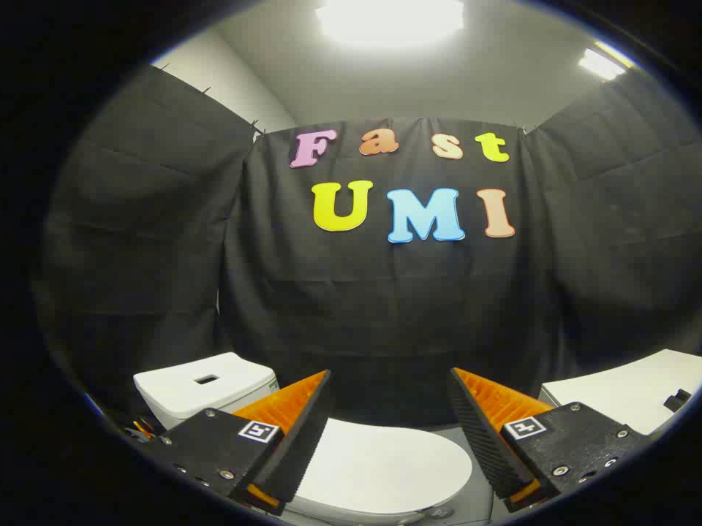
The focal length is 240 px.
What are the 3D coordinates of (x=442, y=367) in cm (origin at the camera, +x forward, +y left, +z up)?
(94.8, -40.1, -55.4)

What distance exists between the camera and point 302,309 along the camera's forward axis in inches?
43.20

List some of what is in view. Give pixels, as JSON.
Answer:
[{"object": "lid", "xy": [381, 471]}, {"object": "flat white slab", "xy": [640, 391]}, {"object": "tank", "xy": [205, 386]}]

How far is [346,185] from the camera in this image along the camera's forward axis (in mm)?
1191

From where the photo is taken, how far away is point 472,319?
0.958m

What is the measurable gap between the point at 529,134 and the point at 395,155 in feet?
3.107

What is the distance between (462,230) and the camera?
3.401 ft

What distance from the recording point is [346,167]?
1.222m

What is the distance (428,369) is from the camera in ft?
3.139

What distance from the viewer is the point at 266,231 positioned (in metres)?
1.174

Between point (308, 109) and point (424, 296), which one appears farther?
point (308, 109)

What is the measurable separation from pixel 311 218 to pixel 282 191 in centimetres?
25.2

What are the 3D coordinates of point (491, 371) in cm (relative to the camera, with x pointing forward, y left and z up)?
(89.9, -65.7, -60.9)

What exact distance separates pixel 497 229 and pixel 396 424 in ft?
4.135

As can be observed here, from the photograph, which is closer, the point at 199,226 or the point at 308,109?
the point at 199,226

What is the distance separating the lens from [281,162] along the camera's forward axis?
1.261m

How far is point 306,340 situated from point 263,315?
257 millimetres

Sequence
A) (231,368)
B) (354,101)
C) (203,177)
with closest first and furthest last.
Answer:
(231,368), (203,177), (354,101)
